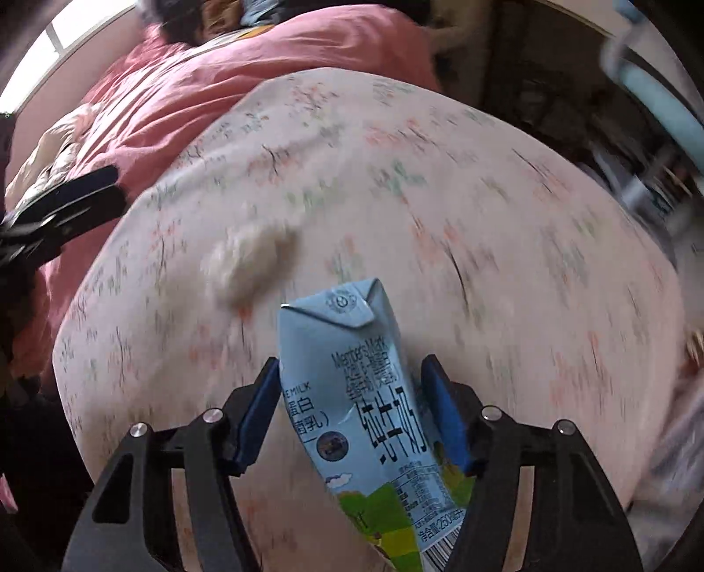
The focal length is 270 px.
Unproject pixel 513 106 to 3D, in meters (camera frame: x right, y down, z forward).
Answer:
(0.651, -0.764, 0.744)

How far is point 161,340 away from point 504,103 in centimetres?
126.1

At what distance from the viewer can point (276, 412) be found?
13.3 centimetres

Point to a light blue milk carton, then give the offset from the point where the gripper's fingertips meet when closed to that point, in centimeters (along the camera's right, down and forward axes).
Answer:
(352, 396), offset (-0.1, -0.2, -4.0)

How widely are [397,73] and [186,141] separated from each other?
1.070 ft

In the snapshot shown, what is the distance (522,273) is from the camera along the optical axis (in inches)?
5.63

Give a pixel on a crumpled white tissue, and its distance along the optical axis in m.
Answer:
(250,260), 0.168 m

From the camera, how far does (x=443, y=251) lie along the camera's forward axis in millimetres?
155

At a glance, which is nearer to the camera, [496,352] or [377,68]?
[496,352]

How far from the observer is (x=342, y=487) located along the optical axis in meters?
0.080

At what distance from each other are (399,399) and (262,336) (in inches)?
3.62

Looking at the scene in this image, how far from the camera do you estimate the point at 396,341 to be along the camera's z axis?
9.7 cm

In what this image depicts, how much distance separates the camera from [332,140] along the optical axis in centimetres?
20.1

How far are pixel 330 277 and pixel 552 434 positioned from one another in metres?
0.135

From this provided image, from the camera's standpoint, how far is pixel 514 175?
0.168 metres

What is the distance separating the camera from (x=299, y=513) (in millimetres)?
109

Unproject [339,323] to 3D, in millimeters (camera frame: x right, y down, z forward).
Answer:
(-4, 9, 94)

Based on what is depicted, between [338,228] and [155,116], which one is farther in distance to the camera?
[155,116]

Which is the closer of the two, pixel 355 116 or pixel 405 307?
pixel 405 307
